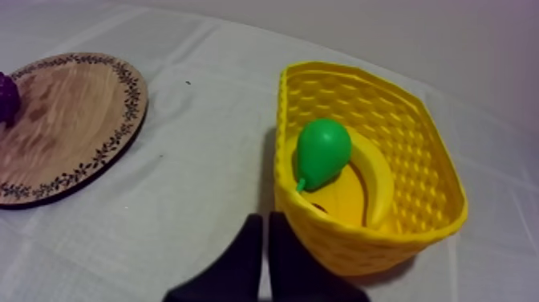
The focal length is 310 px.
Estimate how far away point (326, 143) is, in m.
0.32
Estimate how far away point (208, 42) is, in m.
0.53
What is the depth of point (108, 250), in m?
0.24
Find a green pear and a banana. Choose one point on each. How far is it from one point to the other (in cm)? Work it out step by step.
Green pear: at (322, 151), depth ≈ 32.1 cm
Banana: at (378, 181), depth ≈ 33.9 cm
Gap in the image plane ≈ 7.4 cm
Depth gap = 33.9 - 32.1 = 1.8 cm
Distance = sqrt(gap in the image plane^2 + depth gap^2) = sqrt(7.4^2 + 1.8^2) = 7.6 cm
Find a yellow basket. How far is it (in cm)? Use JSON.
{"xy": [354, 242], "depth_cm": 20.0}
